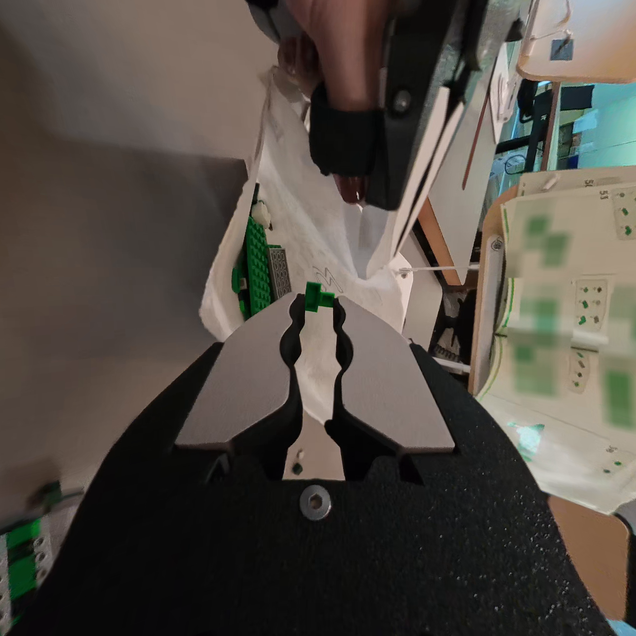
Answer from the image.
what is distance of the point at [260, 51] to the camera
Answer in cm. ~24.7 centimetres.
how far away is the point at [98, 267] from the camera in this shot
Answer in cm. ~17.8 centimetres.
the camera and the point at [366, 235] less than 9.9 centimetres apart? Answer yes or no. No.
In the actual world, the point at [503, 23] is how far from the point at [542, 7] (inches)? ~35.0 inches.
